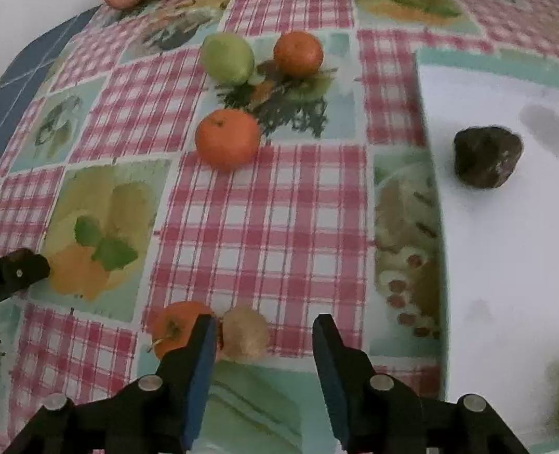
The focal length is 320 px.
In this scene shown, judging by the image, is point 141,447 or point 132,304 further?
point 132,304

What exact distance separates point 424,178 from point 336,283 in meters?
0.081

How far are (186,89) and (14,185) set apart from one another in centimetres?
21.5

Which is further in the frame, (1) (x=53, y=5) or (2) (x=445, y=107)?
(1) (x=53, y=5)

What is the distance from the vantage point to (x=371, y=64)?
214 mm

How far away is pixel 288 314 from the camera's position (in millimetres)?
158

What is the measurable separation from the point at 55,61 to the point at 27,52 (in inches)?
9.86

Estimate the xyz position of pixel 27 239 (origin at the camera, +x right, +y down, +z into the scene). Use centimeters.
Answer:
(-22.2, 0.9, 21.7)

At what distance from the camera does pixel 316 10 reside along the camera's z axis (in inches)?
9.82

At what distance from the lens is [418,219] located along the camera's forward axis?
164 mm

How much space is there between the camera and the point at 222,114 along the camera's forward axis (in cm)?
17.8

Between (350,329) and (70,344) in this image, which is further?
(70,344)

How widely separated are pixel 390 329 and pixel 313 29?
0.789ft

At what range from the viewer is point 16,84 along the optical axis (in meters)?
0.378

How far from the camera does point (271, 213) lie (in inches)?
7.15

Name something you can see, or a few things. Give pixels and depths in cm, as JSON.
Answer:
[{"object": "white tray", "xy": [522, 275], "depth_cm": 13.6}, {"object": "tangerine", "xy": [174, 330], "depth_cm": 13.4}, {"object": "small brown kiwi", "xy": [245, 335], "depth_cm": 13.7}]

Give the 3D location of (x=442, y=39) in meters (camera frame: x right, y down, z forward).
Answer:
(0.138, -0.158, 0.209)

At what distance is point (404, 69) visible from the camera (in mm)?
207
